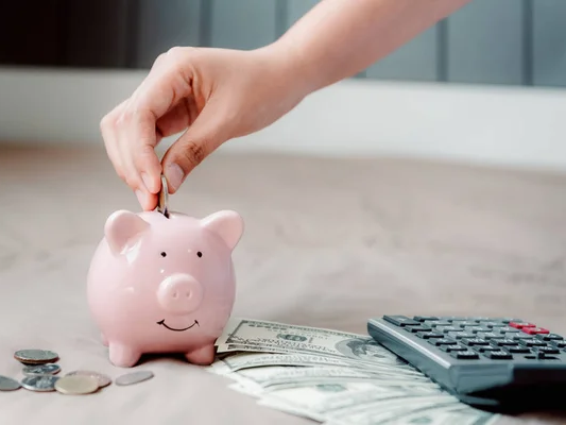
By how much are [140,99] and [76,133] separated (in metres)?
0.83

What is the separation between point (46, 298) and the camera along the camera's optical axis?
68cm

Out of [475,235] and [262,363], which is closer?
[262,363]

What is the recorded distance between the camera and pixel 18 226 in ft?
3.01

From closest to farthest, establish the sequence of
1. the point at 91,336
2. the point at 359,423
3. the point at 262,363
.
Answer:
the point at 359,423 → the point at 262,363 → the point at 91,336

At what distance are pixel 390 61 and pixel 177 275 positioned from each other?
1041 millimetres

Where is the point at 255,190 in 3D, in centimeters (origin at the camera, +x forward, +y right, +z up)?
(113, -5, 4)

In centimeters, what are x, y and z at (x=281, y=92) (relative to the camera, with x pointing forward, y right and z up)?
(72, 0, 13)

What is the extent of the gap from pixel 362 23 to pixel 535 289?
0.40m

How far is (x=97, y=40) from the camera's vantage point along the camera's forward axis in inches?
54.9

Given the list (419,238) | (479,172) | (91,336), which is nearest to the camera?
(91,336)

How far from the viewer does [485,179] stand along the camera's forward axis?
3.89ft

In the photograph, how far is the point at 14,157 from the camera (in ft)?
3.98

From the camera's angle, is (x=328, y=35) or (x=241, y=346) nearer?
(x=241, y=346)

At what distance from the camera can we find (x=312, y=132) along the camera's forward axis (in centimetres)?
140

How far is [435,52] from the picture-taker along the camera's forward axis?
1395 mm

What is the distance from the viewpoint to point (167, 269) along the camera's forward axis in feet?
1.58

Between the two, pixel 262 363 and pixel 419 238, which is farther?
pixel 419 238

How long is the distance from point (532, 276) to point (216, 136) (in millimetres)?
493

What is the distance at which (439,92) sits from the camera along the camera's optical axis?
4.52 feet

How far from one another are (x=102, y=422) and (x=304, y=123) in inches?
42.7

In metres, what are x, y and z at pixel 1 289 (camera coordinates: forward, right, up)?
(0.69, -0.30, -0.08)

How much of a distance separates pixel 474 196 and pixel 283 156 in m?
0.39
